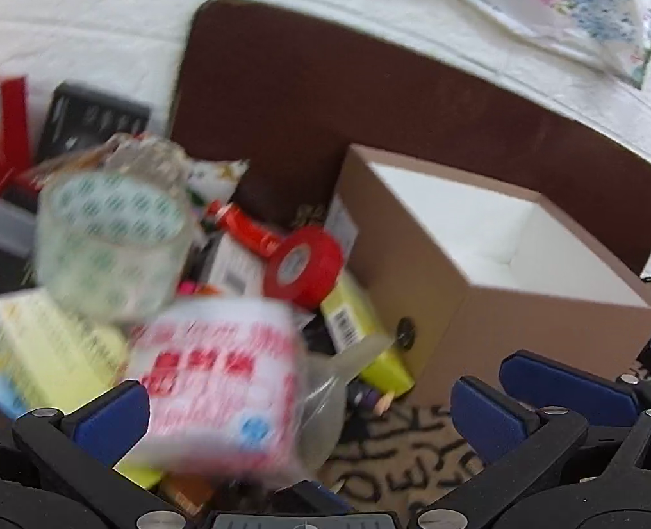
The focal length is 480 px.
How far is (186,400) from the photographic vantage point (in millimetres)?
199

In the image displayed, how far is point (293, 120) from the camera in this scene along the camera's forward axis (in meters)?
0.495

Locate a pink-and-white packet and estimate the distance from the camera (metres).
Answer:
(218,378), 0.211 metres

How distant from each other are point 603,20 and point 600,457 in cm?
63.8

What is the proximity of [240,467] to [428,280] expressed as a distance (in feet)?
0.679

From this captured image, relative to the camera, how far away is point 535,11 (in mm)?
483

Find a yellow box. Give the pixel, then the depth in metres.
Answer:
(38, 352), 0.200 metres

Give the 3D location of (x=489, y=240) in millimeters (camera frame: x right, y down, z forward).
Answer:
(230, -34, 642)

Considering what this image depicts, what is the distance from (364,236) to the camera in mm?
457

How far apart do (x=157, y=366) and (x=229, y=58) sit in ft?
1.120

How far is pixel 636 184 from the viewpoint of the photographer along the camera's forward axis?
2.242ft

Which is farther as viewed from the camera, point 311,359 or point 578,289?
point 578,289

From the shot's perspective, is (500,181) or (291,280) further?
(500,181)

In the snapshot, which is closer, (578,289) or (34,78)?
(34,78)

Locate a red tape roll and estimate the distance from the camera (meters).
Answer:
(301, 262), 0.375 meters

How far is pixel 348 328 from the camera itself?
1.083 ft

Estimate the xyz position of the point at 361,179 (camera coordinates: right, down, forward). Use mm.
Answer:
(36, -85, 473)

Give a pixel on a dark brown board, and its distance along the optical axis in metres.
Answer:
[411,116], 0.528 metres

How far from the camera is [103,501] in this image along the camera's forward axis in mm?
62

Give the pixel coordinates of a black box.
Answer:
(90, 122)

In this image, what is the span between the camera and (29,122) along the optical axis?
16.26 inches

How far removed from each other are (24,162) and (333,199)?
0.333 metres
